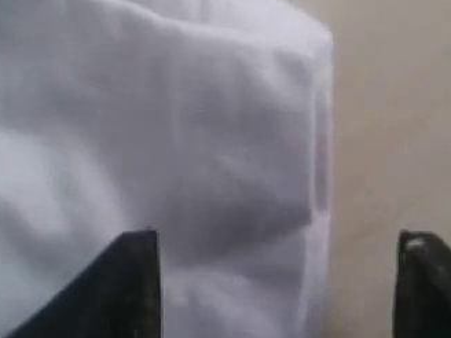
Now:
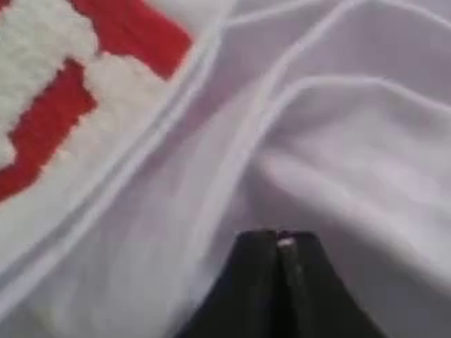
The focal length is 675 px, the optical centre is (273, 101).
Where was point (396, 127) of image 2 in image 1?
out of view
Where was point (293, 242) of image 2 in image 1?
on the gripper
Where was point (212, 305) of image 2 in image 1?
on the gripper
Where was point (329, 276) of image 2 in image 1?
on the gripper
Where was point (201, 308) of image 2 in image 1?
on the gripper
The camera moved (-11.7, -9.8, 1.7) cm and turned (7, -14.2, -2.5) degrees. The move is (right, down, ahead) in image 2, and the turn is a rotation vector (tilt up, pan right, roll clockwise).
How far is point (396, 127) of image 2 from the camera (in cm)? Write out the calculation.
In image 1: out of view, so can't triangulate
Depth by eye ≈ 15.1 cm
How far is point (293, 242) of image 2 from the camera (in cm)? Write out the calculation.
In image 1: it moves with the camera, so can't triangulate
Depth by eye ≈ 10.9 cm
